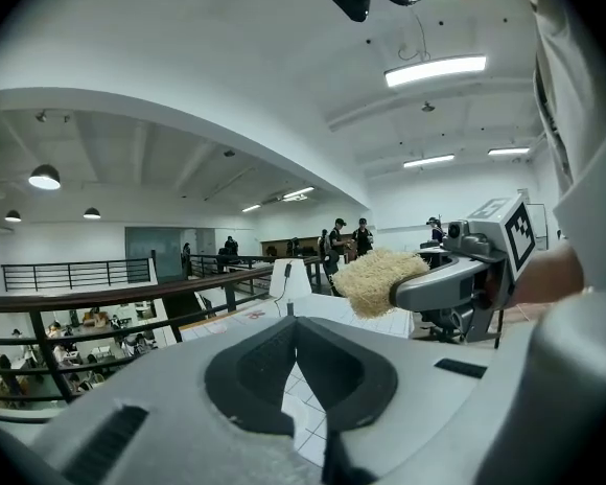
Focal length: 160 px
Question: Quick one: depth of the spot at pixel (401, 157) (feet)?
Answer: 11.6 ft

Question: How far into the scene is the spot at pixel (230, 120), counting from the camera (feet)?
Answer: 3.5 ft

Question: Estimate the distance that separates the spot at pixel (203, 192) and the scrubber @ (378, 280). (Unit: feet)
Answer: 22.1 ft

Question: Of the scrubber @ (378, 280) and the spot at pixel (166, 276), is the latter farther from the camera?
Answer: yes

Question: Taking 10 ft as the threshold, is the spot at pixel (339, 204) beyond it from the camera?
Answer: yes

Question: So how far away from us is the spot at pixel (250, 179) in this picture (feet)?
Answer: 15.3 ft

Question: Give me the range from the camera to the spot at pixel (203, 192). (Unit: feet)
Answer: 17.2 ft

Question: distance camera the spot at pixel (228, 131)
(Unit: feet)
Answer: 3.5 ft

